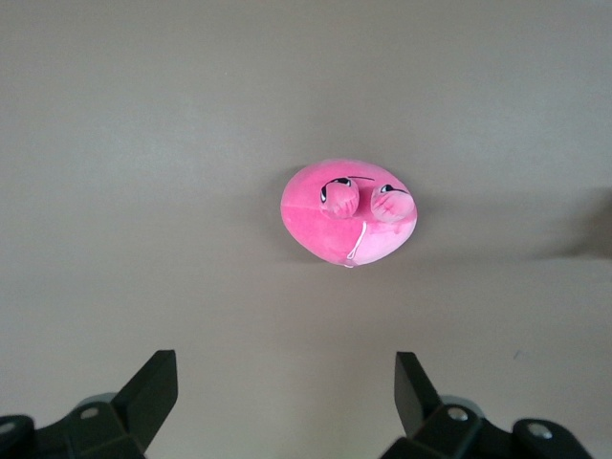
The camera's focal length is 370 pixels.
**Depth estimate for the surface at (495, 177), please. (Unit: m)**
0.596 meters

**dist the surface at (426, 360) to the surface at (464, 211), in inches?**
10.4 inches

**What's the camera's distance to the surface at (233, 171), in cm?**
59.3 centimeters

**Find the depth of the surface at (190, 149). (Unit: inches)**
23.1 inches

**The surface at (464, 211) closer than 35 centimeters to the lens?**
no

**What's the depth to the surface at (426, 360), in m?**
0.645 meters

